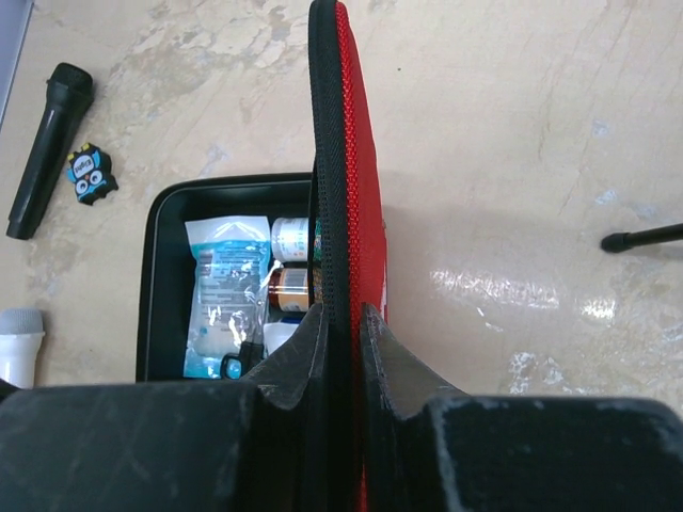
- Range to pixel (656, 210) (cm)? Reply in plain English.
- Pixel (656, 210) appears at a camera distance of 38.7 cm.
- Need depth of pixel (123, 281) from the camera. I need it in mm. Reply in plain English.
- From where the picture was taken, pixel (123, 281) is about 510 mm away.
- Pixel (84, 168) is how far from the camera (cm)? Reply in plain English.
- In this image, the depth of pixel (84, 168) is roughly 52.2 cm.
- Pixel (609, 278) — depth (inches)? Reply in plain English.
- Pixel (609, 278) appears at a camera distance of 15.3 in.
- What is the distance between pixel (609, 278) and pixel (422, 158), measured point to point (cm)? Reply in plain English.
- Between pixel (609, 278) and pixel (422, 158), the distance is 21.6 cm.
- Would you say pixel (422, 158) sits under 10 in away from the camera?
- no
